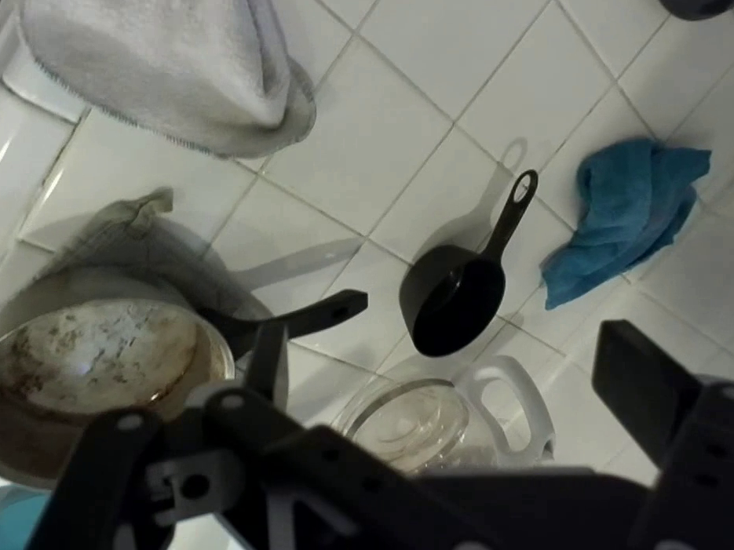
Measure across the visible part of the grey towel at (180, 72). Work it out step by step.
True size ≈ 15.2 cm
Edge pixels: (48, 72), (305, 72)
Apparent size = 305 - 48 = 257 px
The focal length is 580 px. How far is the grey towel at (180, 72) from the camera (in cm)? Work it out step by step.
Depth = focal length · true size / apparent size = 580 · 15.2 / 257 = 34.3 cm
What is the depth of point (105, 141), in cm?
35.4
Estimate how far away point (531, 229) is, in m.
0.54
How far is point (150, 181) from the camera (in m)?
0.38
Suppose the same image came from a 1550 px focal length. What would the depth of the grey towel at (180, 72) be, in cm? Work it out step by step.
Depth = focal length · true size / apparent size = 1550 · 15.2 / 257 = 91.7 cm
